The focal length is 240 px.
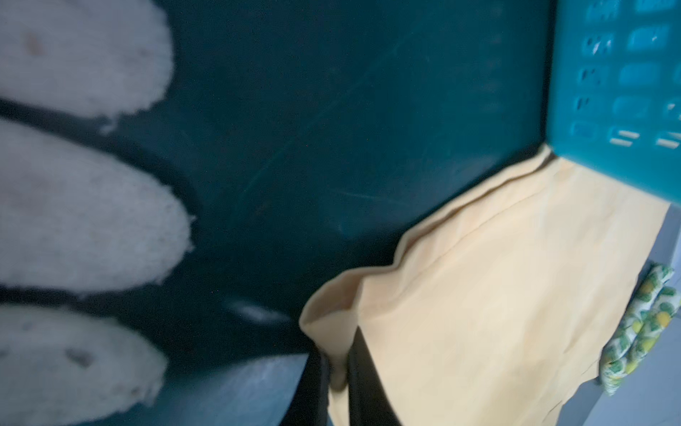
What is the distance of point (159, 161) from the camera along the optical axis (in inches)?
2.14

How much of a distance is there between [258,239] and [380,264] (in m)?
0.051

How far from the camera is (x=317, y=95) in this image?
2.63 inches

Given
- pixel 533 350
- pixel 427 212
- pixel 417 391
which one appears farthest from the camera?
pixel 533 350

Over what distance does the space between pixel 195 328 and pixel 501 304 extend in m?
0.163

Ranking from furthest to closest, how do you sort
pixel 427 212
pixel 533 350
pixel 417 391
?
pixel 533 350 → pixel 417 391 → pixel 427 212

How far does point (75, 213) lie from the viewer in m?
0.050

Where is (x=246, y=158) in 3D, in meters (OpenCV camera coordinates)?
(-0.025, -0.014, 0.063)

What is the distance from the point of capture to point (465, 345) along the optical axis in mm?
143

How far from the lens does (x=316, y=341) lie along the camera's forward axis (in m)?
0.086

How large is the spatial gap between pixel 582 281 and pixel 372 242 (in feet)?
0.765

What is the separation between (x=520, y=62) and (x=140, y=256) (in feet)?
0.491

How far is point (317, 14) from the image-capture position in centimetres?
6.1

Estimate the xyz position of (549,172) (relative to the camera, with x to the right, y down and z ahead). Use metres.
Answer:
(0.112, -0.020, 0.130)

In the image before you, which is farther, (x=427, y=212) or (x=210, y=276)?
(x=427, y=212)

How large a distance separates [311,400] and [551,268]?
0.616 ft

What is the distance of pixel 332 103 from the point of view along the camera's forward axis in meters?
0.069

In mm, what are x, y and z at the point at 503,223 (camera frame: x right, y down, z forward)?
(84, 5, 125)

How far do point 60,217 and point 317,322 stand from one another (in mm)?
72

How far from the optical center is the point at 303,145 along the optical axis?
0.227 ft

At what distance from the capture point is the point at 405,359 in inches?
4.77

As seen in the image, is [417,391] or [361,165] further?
[417,391]
